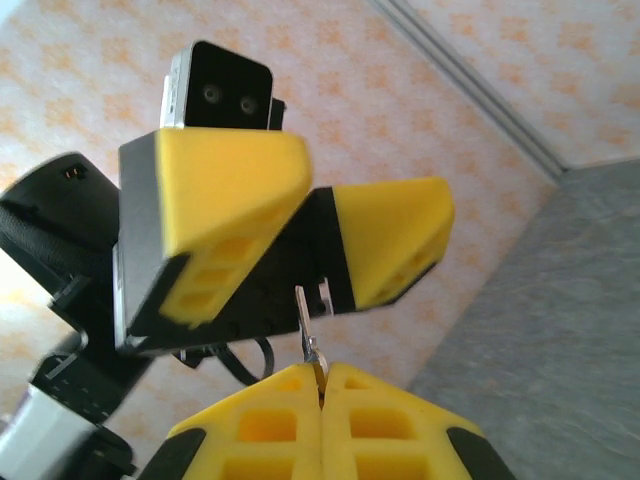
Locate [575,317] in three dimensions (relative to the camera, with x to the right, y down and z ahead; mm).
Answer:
(335, 107, 515)

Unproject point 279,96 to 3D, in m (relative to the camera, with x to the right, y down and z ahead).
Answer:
(-0.083, -0.261, 0.725)

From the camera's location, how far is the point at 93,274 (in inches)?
8.32

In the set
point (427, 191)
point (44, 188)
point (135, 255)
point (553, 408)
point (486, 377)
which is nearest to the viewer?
point (135, 255)

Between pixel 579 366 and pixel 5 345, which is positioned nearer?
pixel 579 366

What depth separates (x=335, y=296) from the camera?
0.181 meters

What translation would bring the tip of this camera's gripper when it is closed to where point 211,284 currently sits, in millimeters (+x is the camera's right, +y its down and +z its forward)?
(-31, -22, 13)

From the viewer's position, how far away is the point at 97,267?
0.682 feet

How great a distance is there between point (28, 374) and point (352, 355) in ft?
1.874

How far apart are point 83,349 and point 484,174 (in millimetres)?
764

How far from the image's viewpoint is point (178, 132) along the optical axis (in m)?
0.097

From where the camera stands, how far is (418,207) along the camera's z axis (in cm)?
14.9

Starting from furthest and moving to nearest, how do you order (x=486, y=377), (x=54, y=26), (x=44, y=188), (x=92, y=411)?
(x=54, y=26)
(x=486, y=377)
(x=92, y=411)
(x=44, y=188)

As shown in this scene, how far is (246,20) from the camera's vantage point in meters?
0.711

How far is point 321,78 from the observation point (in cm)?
73.6

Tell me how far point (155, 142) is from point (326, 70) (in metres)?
0.704

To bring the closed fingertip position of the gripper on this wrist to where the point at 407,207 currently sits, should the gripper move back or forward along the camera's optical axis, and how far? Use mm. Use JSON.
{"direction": "forward", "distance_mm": 60}

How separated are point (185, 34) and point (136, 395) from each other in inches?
25.20

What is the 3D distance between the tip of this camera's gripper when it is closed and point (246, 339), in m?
0.067

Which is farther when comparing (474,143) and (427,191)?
(474,143)

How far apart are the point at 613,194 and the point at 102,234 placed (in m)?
0.709

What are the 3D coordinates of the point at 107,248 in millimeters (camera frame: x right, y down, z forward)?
(-115, 6, 205)

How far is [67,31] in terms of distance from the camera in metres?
0.662

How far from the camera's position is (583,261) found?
1.869 ft

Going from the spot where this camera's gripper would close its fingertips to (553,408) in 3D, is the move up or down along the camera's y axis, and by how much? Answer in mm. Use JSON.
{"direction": "down", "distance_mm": 166}

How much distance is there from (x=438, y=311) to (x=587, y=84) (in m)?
0.469

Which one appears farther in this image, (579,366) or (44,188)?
(579,366)
